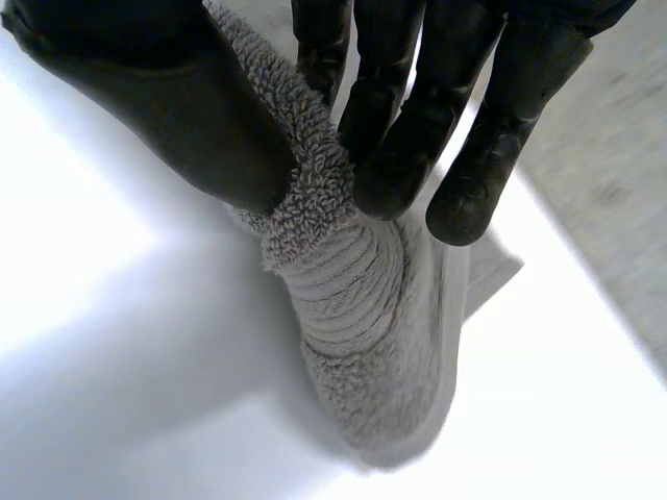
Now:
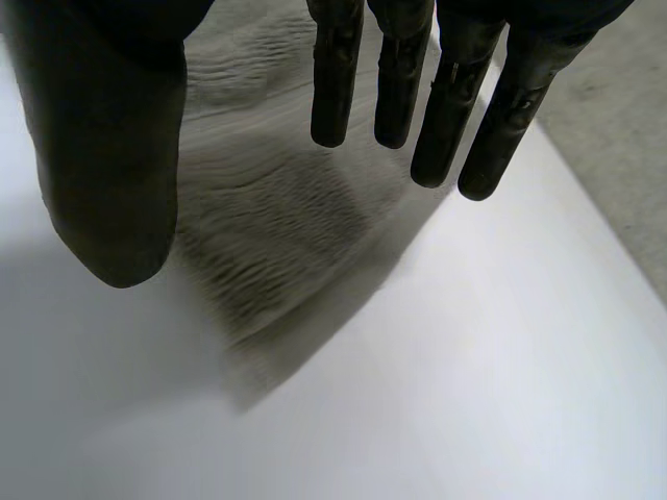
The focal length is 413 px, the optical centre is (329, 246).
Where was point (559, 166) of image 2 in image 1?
[580, 276]
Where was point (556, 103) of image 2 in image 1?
[576, 206]
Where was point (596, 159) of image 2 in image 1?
[623, 269]
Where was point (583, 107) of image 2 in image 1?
[606, 213]
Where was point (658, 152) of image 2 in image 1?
out of view
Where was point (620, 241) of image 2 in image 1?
[654, 361]
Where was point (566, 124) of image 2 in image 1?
[588, 228]
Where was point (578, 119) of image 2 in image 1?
[602, 224]
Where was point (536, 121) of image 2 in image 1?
[555, 222]
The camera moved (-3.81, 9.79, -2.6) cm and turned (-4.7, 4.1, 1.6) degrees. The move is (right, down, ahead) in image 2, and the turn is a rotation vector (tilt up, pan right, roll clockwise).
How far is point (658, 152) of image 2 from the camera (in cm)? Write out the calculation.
Match in image 1: out of view, so can't triangulate
Estimated depth ~ 52.2 cm
